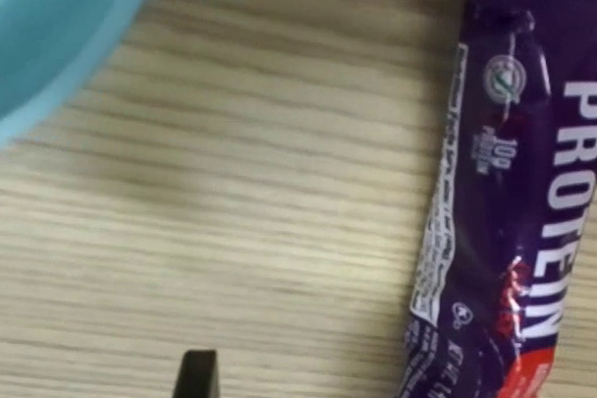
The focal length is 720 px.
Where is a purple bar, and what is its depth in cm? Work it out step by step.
Position in the image: (517, 195)
Endpoints: (431, 204), (577, 247)
Span in pixels = √((577 - 431)² + (247 - 204)²) = 152 px
Physical span ≈ 3.4 cm
Depth = focal length · physical span / span in pixels = 720 · 3.4 / 152 = 16.1 cm
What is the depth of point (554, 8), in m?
0.14
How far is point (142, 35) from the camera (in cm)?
15.0
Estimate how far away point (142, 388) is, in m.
0.20
